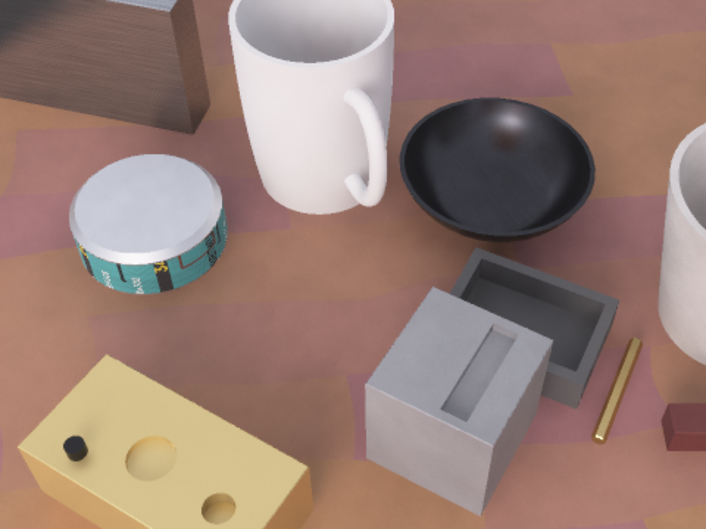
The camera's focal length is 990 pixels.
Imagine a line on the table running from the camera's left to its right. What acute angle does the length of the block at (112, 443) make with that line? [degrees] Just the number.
32
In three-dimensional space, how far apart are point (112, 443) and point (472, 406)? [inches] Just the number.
6
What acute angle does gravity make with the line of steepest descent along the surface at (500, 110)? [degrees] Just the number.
26
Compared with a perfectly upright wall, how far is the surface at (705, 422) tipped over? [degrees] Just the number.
90
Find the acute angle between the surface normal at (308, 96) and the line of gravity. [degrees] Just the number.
89
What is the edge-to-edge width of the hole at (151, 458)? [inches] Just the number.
1
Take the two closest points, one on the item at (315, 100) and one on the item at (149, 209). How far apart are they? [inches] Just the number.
1
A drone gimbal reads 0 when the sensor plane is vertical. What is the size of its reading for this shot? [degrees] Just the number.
50
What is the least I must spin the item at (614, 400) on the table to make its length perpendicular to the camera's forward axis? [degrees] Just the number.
63
